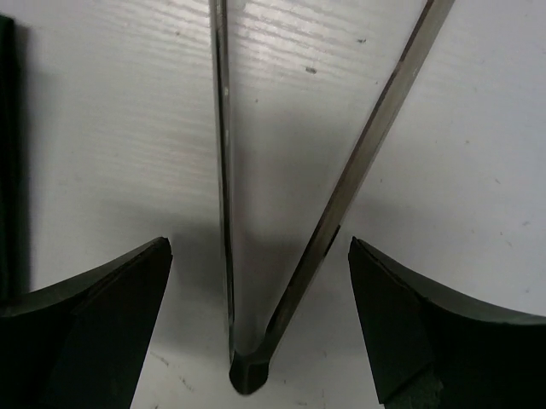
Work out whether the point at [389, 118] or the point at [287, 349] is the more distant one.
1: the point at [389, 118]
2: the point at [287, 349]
2
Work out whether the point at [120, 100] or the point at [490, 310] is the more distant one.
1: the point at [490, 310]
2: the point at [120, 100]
2
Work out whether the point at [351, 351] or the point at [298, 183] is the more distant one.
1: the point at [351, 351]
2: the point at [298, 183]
1
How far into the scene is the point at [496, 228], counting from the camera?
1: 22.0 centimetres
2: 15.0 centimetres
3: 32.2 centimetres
2
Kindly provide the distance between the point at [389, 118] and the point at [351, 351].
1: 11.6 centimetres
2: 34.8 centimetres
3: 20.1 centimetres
1
